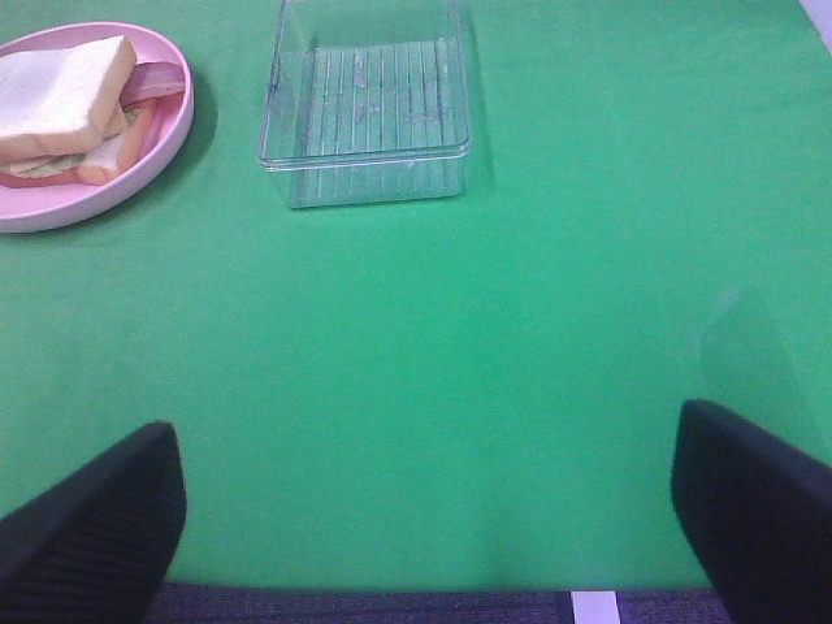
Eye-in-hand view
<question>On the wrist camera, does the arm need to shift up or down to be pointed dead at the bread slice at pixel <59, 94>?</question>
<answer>Up</answer>
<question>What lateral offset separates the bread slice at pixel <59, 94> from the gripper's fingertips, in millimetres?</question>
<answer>Left: 237mm</answer>
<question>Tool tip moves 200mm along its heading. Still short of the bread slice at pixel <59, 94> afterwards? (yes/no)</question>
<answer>Yes</answer>
